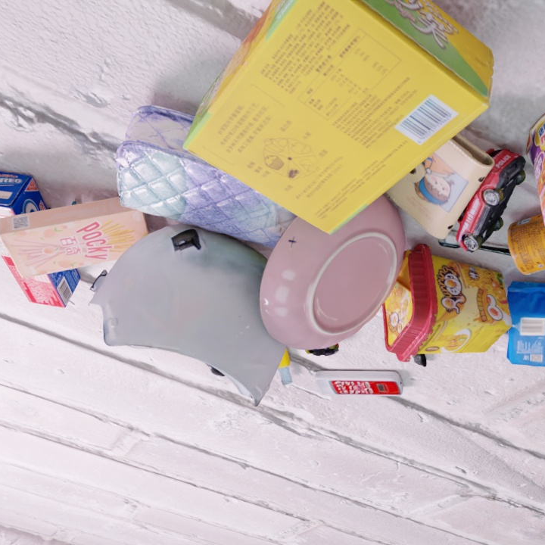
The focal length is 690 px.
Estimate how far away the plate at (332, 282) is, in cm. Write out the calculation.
Opposite edges: (389, 200), (269, 335)
Physical size parallel to the image plane: about 18.9 cm
Size in the image = sqrt((389 - 269)^2 + (335 - 200)^2) = 181 px
Depth = focal length * physical size / size in the image = 690 * 18.9 / 181 = 72.0 cm
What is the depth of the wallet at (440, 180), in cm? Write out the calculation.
Opposite edges: (477, 146), (413, 219)
Physical size parallel to the image plane: about 9.4 cm
Size in the image = sqrt((477 - 413)^2 + (219 - 146)^2) = 97 px
Depth = focal length * physical size / size in the image = 690 * 9.4 / 97 = 66.9 cm
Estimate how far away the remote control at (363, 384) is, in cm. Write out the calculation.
Opposite edges: (316, 382), (402, 382)
Physical size parallel to the image plane: about 13.3 cm
Size in the image = 402 - 316 = 86 px
Depth = focal length * physical size / size in the image = 690 * 13.3 / 86 = 106.7 cm
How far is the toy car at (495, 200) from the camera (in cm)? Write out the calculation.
Opposite edges: (511, 151), (468, 251)
Physical size parallel to the image plane: about 10.8 cm
Size in the image = sqrt((511 - 468)^2 + (251 - 151)^2) = 109 px
Depth = focal length * physical size / size in the image = 690 * 10.8 / 109 = 68.4 cm
